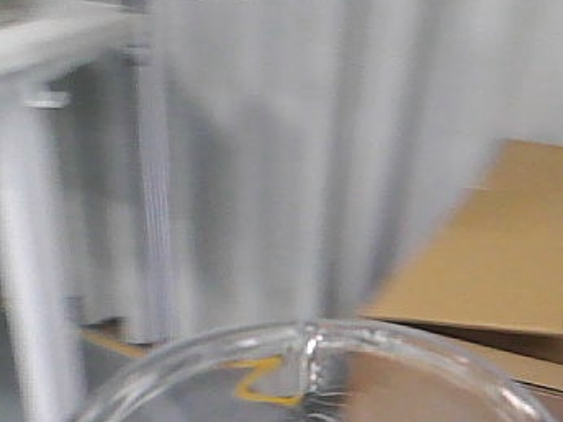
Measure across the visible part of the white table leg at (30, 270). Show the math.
True size: about 9.0 cm
Endpoints: (0, 275), (61, 266)
Apparent size = sqrt((61 - 0)^2 + (275 - 266)^2) = 62 px
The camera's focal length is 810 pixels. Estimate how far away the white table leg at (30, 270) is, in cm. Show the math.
Depth = focal length * true size / apparent size = 810 * 9.0 / 62 = 117.6 cm
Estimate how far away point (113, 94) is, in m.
1.63
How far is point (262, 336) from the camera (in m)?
0.12
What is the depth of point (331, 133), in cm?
139.7
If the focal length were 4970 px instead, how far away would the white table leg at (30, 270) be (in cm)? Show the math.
Depth = focal length * true size / apparent size = 4970 * 9.0 / 62 = 721.5 cm
